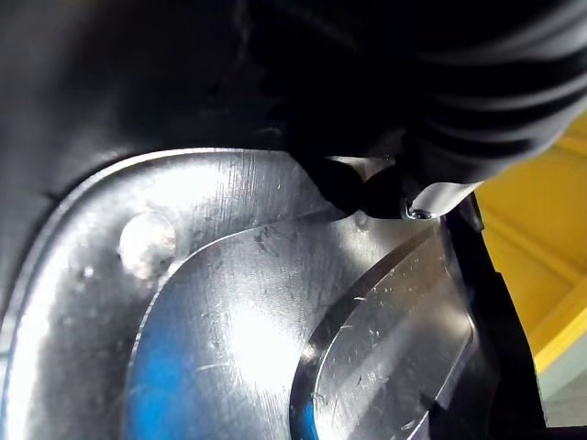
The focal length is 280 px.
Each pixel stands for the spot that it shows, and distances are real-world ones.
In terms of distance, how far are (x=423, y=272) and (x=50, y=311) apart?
0.176 metres

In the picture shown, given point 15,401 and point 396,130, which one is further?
point 396,130

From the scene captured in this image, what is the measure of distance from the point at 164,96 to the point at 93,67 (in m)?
0.052

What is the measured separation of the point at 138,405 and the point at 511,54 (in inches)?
6.34

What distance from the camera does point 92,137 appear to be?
4.32 inches

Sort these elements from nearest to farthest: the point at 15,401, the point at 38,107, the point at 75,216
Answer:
the point at 15,401, the point at 38,107, the point at 75,216

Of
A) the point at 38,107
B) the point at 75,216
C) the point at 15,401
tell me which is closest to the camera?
the point at 15,401

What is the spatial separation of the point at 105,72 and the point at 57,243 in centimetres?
8.2

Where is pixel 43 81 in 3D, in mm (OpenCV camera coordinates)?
(-71, -41, 76)

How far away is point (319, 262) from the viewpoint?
0.107m

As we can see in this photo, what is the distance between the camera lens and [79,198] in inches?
4.62

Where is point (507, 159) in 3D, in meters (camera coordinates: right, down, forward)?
(0.046, -0.016, 0.062)

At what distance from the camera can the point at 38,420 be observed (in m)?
0.091

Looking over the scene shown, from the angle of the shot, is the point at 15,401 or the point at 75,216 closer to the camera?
the point at 15,401

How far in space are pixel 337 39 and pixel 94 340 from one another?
0.140 metres

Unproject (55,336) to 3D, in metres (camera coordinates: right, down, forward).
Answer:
(-0.097, 0.042, 0.109)

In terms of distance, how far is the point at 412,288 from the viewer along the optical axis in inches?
6.00

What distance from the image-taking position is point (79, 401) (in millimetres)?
105

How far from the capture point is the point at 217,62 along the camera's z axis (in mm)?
60

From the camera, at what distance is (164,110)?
115 millimetres

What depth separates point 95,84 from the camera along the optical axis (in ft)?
0.292

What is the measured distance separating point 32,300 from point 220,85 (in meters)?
0.111

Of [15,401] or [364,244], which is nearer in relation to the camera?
[15,401]
